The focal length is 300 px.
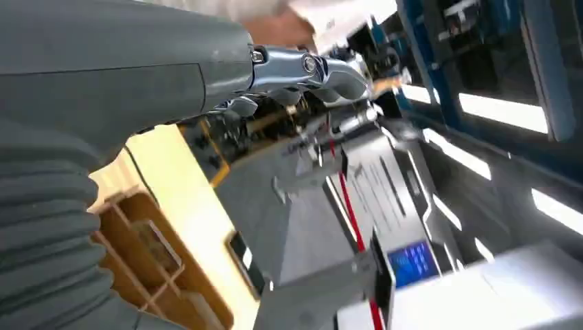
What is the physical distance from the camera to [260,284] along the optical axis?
750 mm
